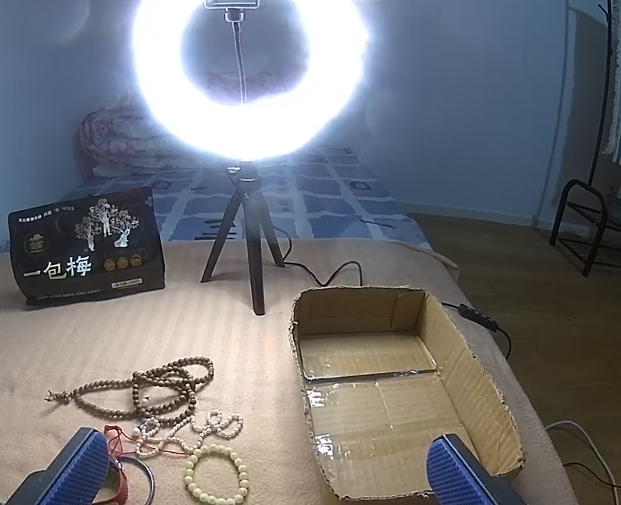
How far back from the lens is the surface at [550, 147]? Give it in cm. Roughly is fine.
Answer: 179 centimeters.
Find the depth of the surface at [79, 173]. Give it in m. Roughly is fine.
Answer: 1.16 meters.
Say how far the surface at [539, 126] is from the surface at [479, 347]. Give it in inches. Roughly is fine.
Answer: 71 inches.
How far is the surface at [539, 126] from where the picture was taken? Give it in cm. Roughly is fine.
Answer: 173 centimeters.
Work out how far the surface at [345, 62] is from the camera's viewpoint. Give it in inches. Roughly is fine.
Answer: 16 inches.
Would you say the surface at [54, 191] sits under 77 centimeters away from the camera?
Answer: No.
